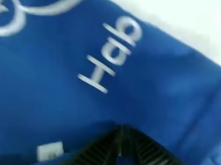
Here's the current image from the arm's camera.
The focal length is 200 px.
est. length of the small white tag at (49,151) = 2cm
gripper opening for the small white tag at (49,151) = 1cm
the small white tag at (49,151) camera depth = 14cm
